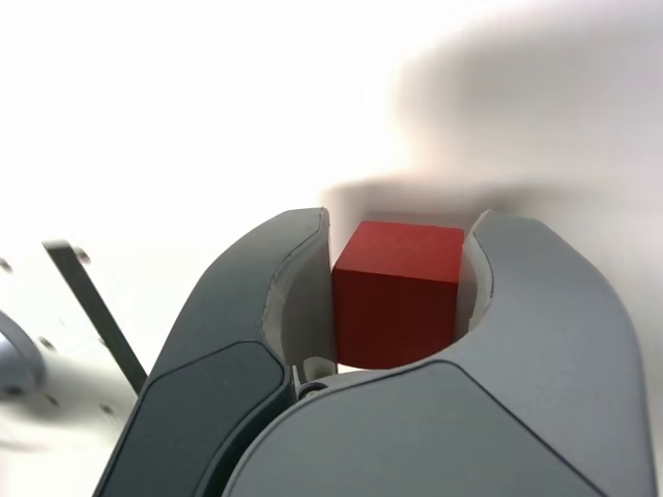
### What's the z-distance of the spot at pixel (193, 143) from the camera (centimetres)? Tell me briefly.
18.5 cm from the camera.

### Given 6 cm, is the spot at pixel (340, 68) nearer the camera than that? Reply YES or NO.
NO

### Range to the spot at pixel (448, 94) (centimetres)? Answer in a sentence.
It's roughly 15.2 cm from the lens.

### the depth at the spot at pixel (184, 395) (centimetres)? Answer in a sentence.
Its depth is about 6.7 cm.

### Looking at this photo, what's the depth of the spot at pixel (200, 45) (centimetres)? Tell me briefly.
Looks like 16.2 cm.

### Of the two, the spot at pixel (303, 116) and the spot at pixel (557, 46), which one is farther back? Answer in a sentence.
The spot at pixel (303, 116) is more distant.

### Kindly provide the distance between the spot at pixel (303, 116) and the spot at pixel (448, 94). (in centimetres) Tell me briefly.
Just about 5.8 cm.

### What's the spatial distance between the spot at pixel (340, 68) and the spot at pixel (557, 46) (centimetres)? Tell me briefly.
About 7.6 cm, straight-line.

